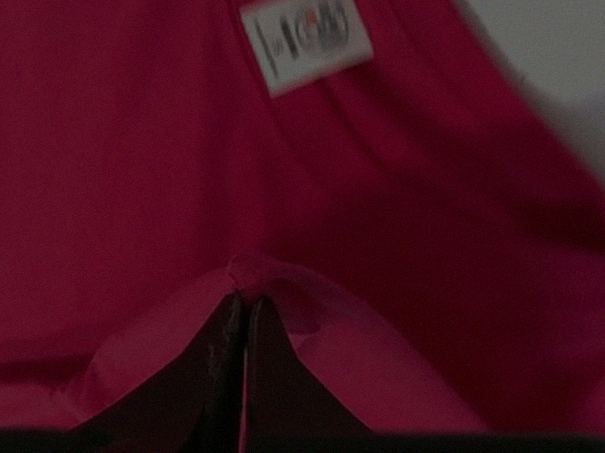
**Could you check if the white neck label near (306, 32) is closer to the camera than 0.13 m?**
Nope.

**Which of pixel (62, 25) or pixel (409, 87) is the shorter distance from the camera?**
Pixel (409, 87).

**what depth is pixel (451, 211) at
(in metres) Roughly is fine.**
0.22 m.

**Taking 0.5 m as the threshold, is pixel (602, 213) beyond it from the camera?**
Nope.

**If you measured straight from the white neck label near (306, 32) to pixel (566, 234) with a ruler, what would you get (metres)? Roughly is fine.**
0.10 m.

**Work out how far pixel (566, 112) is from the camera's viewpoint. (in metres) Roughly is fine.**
0.20 m.

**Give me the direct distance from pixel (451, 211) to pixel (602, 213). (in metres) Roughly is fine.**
0.04 m.

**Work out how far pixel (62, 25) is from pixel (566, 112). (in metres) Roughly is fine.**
0.18 m.

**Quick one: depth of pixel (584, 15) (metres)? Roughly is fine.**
0.19 m.

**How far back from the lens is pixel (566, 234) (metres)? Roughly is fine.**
0.21 m.

